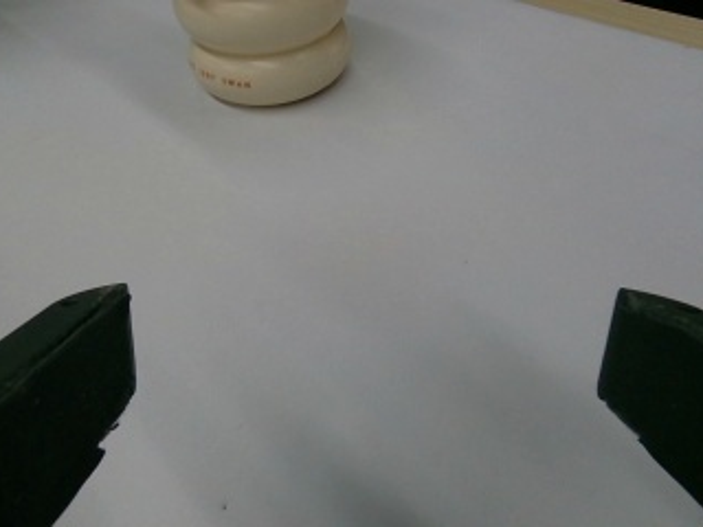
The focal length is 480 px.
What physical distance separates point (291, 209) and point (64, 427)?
6.92 inches

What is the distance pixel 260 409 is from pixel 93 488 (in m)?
0.060

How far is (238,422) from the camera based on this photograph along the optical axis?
167 mm

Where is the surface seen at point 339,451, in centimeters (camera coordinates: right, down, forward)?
(-0.4, 6.3, 15.9)

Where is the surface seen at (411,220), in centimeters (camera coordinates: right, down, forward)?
(2.8, -2.0, 22.6)

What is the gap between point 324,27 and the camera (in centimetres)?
26.4

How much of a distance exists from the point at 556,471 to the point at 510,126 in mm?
184

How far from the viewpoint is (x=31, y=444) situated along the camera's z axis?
0.058m

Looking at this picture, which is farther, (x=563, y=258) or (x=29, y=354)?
(x=563, y=258)

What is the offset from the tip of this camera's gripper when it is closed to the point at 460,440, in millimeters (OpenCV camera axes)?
(35, 52, 47)

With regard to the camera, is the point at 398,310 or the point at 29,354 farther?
the point at 398,310

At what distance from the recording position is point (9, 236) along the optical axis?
0.747 ft

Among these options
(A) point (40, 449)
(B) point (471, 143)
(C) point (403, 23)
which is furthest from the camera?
(C) point (403, 23)

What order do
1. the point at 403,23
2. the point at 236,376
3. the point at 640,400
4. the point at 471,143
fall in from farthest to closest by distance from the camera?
the point at 403,23, the point at 471,143, the point at 236,376, the point at 640,400

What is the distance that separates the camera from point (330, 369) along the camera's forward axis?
17.9 centimetres

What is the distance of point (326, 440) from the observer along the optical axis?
0.531ft

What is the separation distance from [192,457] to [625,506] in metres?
0.136

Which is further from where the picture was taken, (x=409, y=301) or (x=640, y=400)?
(x=409, y=301)

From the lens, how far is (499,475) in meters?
0.153

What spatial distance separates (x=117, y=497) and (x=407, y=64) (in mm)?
289

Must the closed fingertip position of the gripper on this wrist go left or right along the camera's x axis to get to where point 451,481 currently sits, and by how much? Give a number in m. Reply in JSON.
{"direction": "right", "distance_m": 0.030}

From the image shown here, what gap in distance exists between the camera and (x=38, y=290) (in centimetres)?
20.6

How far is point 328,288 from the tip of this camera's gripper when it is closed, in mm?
90

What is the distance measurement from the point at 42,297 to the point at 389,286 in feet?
0.504

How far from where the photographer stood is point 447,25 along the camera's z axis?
0.350 m

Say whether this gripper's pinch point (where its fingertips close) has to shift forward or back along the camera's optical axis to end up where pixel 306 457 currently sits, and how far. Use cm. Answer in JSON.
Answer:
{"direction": "forward", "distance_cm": 4.6}

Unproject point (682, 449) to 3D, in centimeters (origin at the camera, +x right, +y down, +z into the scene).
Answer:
(5.0, 2.8, 7.5)
